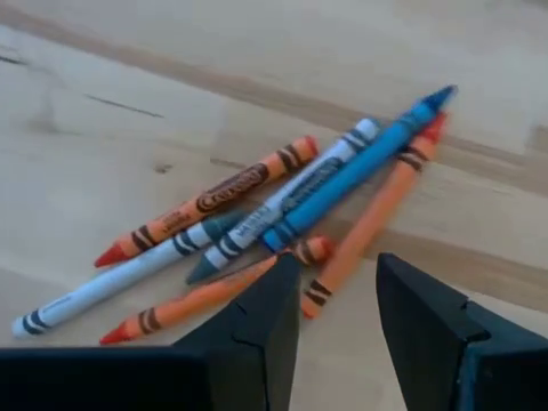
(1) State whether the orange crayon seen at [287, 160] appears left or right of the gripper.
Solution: Left
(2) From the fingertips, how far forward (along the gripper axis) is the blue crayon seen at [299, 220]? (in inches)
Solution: About 1in
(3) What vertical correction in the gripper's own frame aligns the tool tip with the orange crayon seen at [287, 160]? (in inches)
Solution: 1in up
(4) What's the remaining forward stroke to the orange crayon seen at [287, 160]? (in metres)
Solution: About 0.04m
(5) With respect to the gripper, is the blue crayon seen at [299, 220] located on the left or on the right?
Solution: Left
